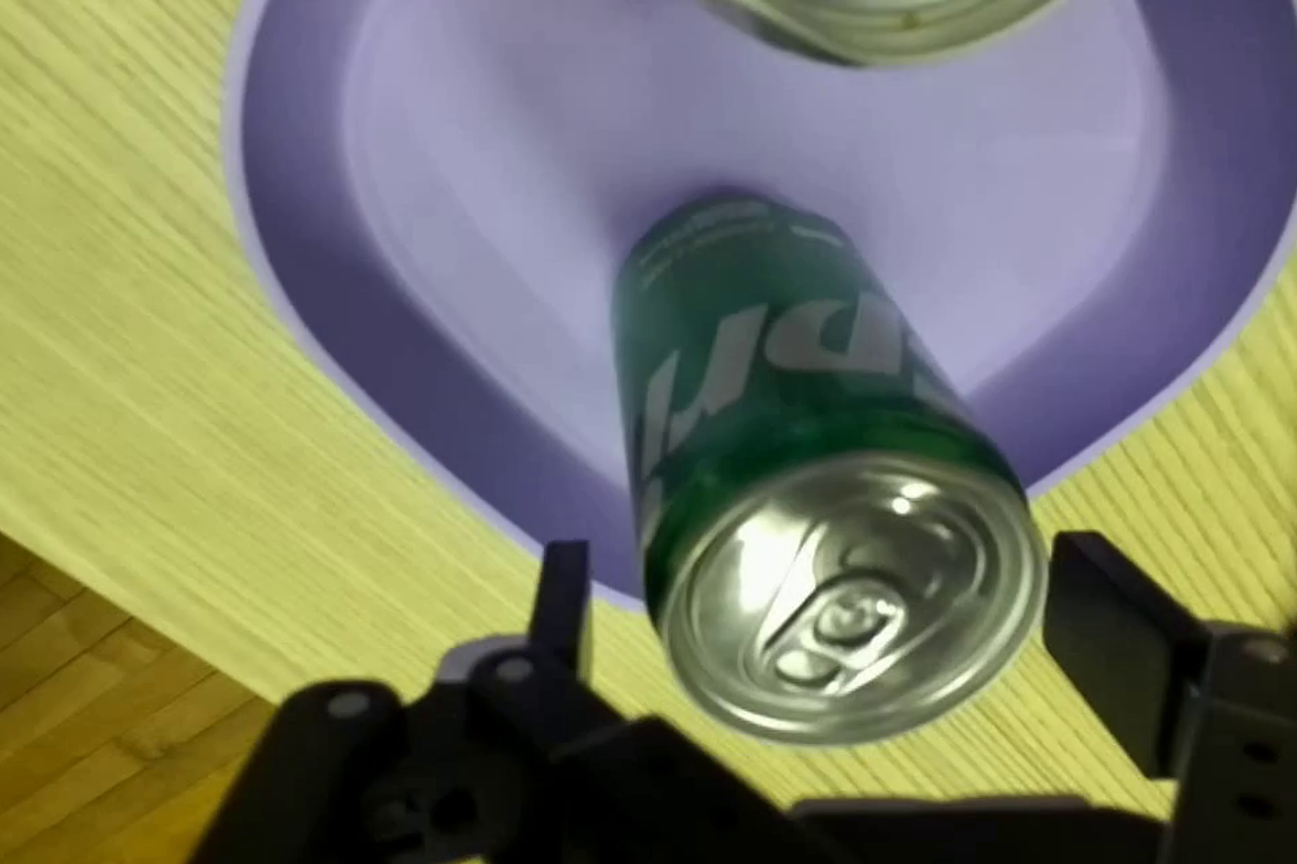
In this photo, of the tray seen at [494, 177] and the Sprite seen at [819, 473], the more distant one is the tray.
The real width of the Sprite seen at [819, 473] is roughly five centimetres.
